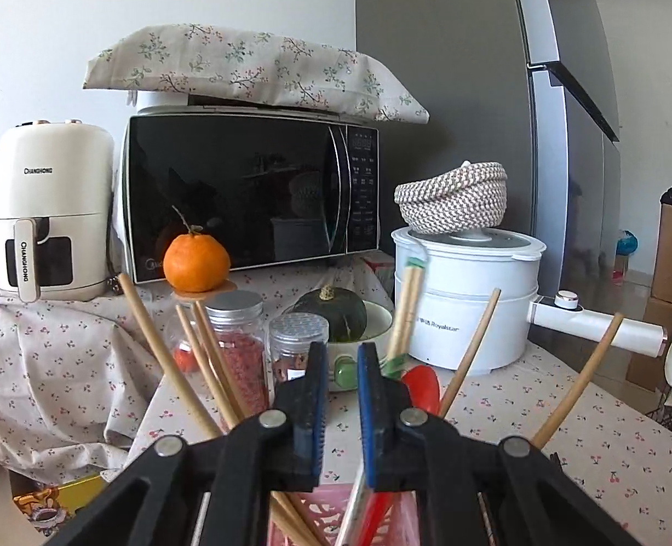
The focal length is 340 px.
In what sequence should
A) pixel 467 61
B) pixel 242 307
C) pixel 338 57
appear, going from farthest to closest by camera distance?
pixel 467 61, pixel 338 57, pixel 242 307

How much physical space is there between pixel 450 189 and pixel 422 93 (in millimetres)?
436

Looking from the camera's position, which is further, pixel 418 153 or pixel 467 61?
pixel 418 153

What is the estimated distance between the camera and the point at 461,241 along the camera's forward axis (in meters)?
0.444

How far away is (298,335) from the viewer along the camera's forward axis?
30.3cm

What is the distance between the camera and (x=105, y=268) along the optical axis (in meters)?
0.473

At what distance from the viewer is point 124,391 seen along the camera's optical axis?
40.8 cm

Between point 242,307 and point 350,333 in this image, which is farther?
point 350,333

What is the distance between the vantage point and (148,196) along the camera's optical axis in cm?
40.8

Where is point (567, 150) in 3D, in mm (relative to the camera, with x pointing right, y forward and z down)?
(407, 462, -215)

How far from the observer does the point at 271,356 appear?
0.315 meters

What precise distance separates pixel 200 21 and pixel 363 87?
0.513 meters

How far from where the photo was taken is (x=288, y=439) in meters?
0.076

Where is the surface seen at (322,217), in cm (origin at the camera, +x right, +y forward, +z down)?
(-2.4, 57.8, -9.7)

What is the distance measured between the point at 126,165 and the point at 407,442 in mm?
474

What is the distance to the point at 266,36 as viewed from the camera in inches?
16.82

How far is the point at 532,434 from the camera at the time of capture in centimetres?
29.4

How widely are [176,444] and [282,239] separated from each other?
49.6 cm

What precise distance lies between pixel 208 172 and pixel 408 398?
45.5 centimetres

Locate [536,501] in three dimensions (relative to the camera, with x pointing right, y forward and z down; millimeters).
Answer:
(39, 46, 45)

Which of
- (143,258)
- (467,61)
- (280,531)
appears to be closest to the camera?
(280,531)

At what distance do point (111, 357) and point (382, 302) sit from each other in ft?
1.711

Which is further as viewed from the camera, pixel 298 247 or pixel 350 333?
pixel 298 247
